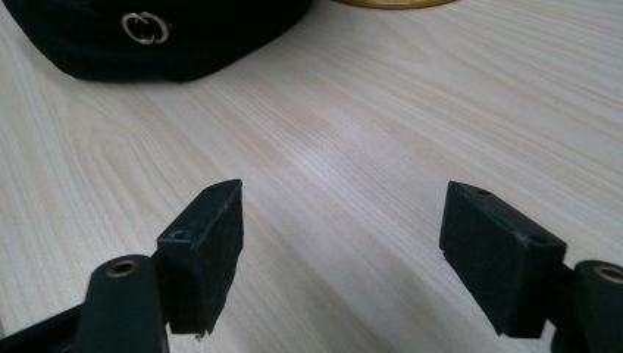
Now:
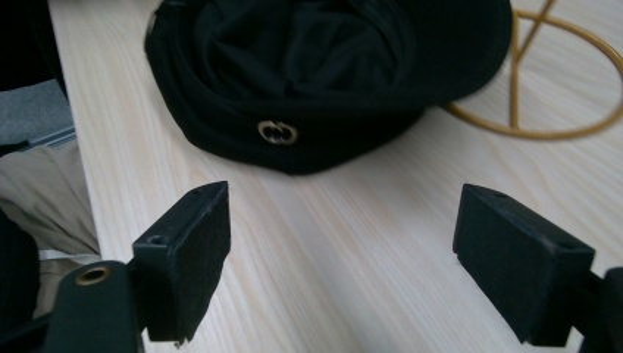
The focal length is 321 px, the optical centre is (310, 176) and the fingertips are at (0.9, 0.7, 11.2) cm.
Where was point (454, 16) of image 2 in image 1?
out of view
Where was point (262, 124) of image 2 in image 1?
[125, 19]
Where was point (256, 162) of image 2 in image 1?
[138, 76]
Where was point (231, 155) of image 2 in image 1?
[109, 73]
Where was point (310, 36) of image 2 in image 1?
out of view
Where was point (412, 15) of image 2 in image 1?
out of view
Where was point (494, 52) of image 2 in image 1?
out of view
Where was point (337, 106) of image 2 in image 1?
out of view
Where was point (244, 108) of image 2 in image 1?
[100, 2]
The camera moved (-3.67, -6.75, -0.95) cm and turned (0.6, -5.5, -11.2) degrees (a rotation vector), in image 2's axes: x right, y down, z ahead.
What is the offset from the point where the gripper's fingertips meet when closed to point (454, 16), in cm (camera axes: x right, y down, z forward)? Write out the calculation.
Same point in image 1: out of view, so can't triangulate
Depth by eye ≈ 20.5 cm
Right of the camera = (x - centre x) * depth / focal length = (454 - 310) * 20.5 / 321 = 9.2 cm
Down from the camera = (y - centre y) * depth / focal length = (16 - 176) * 20.5 / 321 = -10.2 cm
Offset = (right, down, depth) - fingertips = (9.2, -10.2, 20.5) - (0.9, 0.7, 11.2) = (8.3, -10.9, 9.3) cm
Is that point where the fingertips would close? no
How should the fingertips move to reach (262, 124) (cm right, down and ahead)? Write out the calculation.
Same point in image 1: (125, 19)
Lens distortion: small
Without the rotation = (125, 19) rotated by (-0.6, 5.5, 11.2) degrees = (196, 2)
Parallax in y = 2 - 124 = -122 px
Pixels from centre = 2 - 176 = -174 px
Depth = (focal length * move down - pixels from centre * move ahead) / parallax = (321 * (-6.75) - (-174) * (-0.95)) / (-122) = (-2166.75 - 165.3) / (-122) = -2332.05 / (-122) = 19.1 cm
Right of the camera = (x - centre x) * depth / focal length = (262 - 310) * 19.1 / 321 = -2.9 cm
Down from the camera = (y - centre y) * depth / focal length = (124 - 176) * 19.1 / 321 = -3.1 cm
Offset = (right, down, depth) - fingertips = (-2.9, -3.1, 19.1) - (0.9, 0.7, 11.2) = (-3.8, -3.8, 7.9) cm
Is that point where the fingertips would close? no
